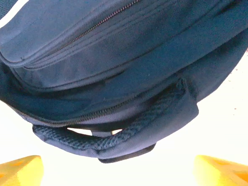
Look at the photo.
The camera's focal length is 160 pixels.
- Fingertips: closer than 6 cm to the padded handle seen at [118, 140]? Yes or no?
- Yes.
